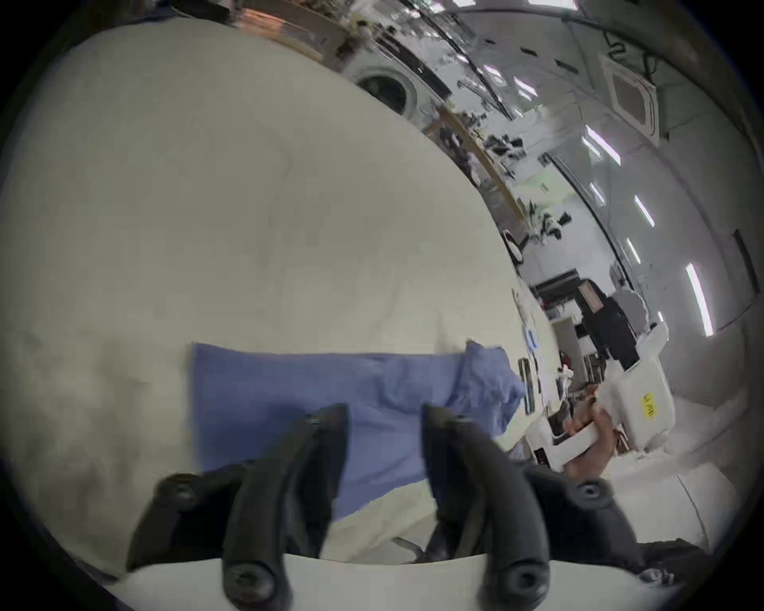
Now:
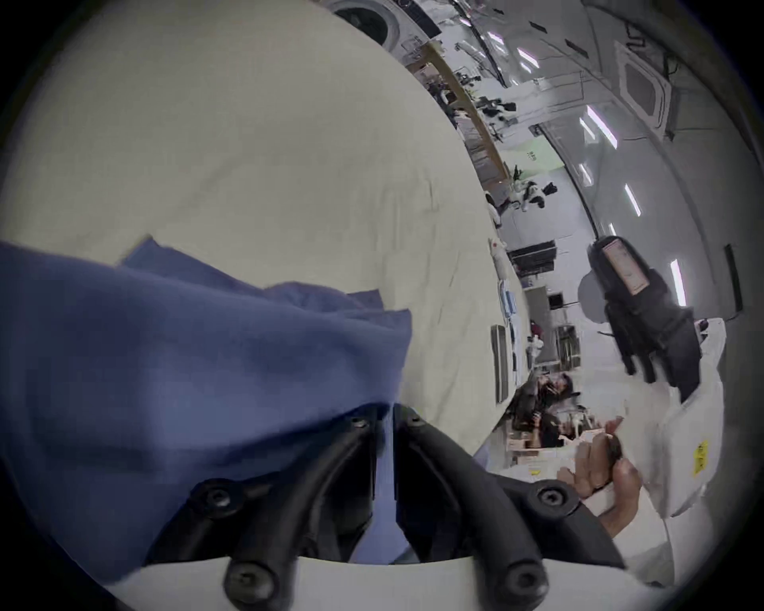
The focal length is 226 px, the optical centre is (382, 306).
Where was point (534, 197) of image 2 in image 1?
[551, 229]
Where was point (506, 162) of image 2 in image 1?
[521, 199]
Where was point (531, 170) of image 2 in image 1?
[545, 202]
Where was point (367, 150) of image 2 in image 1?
[438, 258]
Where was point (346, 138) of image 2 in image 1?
[428, 254]
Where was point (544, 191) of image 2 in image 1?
[560, 222]
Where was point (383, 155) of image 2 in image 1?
[444, 258]
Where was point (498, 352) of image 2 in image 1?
[525, 379]
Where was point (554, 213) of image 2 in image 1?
[570, 243]
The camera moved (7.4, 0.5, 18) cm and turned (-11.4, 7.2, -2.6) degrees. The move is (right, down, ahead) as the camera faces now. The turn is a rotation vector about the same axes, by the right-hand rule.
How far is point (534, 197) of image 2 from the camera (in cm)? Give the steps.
Match in image 1: (551, 229)
Lens distortion: too large to triangulate
Depth by eye: about 296.2 cm
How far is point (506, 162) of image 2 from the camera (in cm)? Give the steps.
Match in image 1: (521, 199)
Lens distortion: too large to triangulate
Depth by eye: about 387.4 cm
